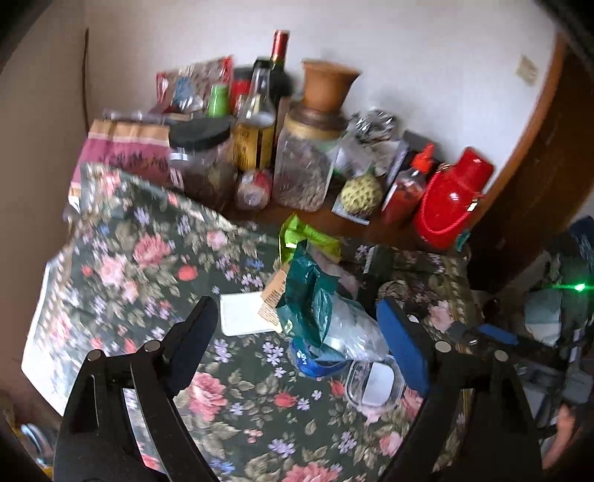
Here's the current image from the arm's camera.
Give the depth of the spot at (x=405, y=234) relative to the camera. (in cm)
Answer: 40.4 centimeters
The spot at (x=435, y=129) to the spot at (x=197, y=293), how far, in cm?
Answer: 71.2 centimeters
Let me know the depth of the spot at (x=432, y=300). (in cm)
Answer: 31.3 centimeters
Tell me how far into the scene the spot at (x=266, y=269) sits, measured from the camera. (in cm)
Answer: 31.3 centimeters
How far is the spot at (x=181, y=118) to the spot at (x=432, y=300), in cm?
Answer: 57.2 centimeters
What's the camera depth reading for the spot at (x=311, y=248), in cm?
Answer: 22.8 centimeters
